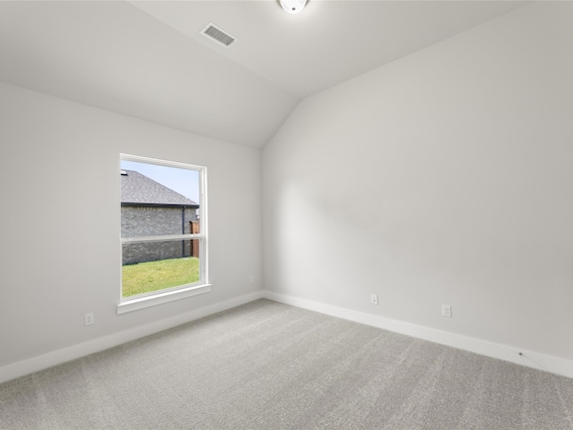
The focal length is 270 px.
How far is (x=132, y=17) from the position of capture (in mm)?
2196

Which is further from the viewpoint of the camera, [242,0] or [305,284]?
[305,284]

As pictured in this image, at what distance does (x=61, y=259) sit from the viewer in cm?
246

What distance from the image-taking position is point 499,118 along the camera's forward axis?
247cm

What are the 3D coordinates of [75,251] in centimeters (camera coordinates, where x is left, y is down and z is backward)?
(204, 35, -254)

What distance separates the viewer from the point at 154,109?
9.88ft

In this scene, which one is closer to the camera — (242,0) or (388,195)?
(242,0)

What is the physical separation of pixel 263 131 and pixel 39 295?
128 inches

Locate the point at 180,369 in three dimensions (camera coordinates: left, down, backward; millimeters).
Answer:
(925, 1344, -2322)

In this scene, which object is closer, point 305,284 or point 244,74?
point 244,74

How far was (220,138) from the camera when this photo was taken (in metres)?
3.85

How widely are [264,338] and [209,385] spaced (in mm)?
882

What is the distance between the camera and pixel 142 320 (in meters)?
2.99

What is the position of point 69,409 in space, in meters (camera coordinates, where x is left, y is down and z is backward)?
(1.50, 1.34, -1.82)

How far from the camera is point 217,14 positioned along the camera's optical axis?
2302 mm

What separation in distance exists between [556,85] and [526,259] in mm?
1453

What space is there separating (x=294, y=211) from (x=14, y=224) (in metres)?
3.01

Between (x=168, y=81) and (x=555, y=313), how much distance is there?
163 inches

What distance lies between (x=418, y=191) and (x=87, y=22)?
336 cm

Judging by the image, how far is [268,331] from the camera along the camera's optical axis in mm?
3084

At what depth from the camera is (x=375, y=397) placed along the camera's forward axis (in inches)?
77.3

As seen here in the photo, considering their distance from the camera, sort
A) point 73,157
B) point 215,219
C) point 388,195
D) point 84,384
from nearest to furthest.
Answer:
point 84,384 → point 73,157 → point 388,195 → point 215,219

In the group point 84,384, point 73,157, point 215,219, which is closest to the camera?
point 84,384
